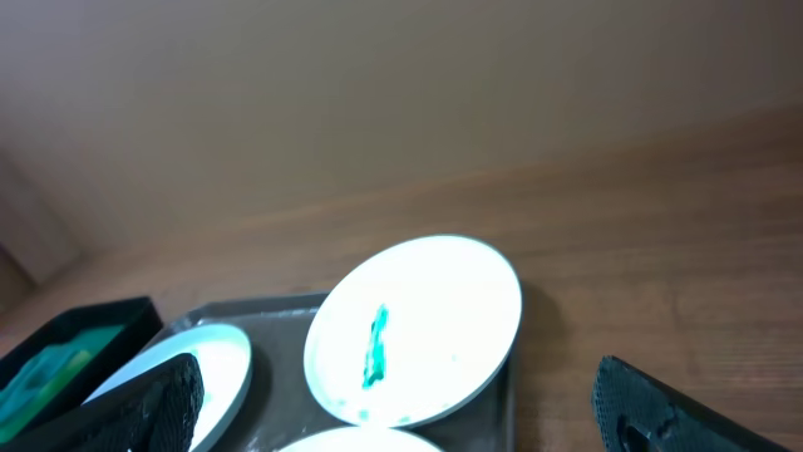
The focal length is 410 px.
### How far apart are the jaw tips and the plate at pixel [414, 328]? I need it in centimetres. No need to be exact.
The distance from the fingertips to the plate at pixel [414, 328] is 26 centimetres.

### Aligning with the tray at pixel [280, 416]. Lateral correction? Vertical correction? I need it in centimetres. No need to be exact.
For the TCP to aim directly at the tray at pixel [280, 416], the required in-plane correction is 9 centimetres to the left and 20 centimetres down.

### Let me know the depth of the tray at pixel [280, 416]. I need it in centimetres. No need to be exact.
The estimated depth of the tray at pixel [280, 416] from the camera is 32 centimetres.

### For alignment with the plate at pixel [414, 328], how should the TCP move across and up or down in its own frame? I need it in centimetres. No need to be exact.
To center the plate at pixel [414, 328] on the tool axis, the gripper moves 1 centimetre to the right and 15 centimetres down.

